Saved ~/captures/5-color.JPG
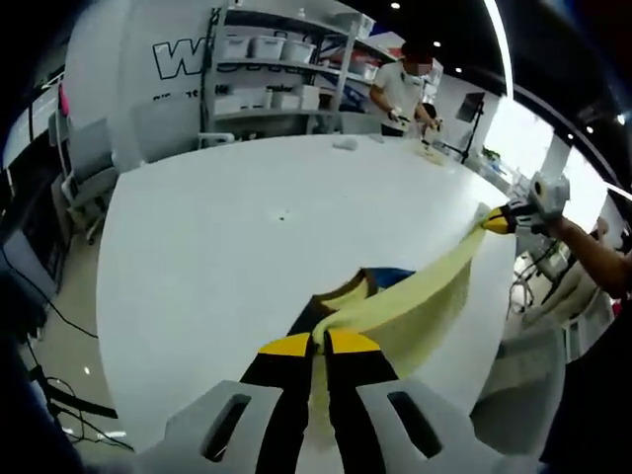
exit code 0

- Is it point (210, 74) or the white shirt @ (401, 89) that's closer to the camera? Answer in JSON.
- {"estimate": "white shirt @ (401, 89)"}
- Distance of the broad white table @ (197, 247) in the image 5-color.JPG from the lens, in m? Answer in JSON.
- {"estimate_m": 0.382}
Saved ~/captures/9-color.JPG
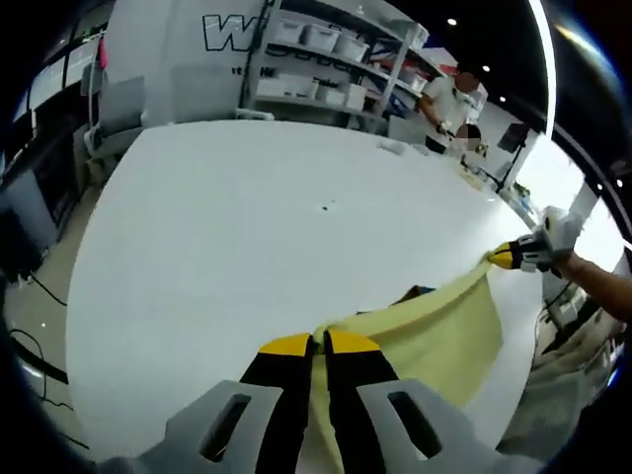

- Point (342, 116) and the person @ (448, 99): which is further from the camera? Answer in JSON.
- {"estimate": "point (342, 116)"}
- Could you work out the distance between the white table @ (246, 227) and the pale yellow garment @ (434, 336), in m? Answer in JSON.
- {"estimate_m": 0.311}
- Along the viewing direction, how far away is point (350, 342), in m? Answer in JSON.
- {"estimate_m": 0.092}
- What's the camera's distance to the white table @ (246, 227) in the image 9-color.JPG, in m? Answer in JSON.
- {"estimate_m": 0.315}
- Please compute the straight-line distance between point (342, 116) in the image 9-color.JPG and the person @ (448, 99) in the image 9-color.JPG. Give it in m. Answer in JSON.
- {"estimate_m": 1.703}
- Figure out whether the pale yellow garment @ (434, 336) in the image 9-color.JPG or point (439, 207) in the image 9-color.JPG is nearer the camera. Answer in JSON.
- {"estimate": "pale yellow garment @ (434, 336) in the image 9-color.JPG"}
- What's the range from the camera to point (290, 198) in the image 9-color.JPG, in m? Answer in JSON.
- {"estimate_m": 0.398}
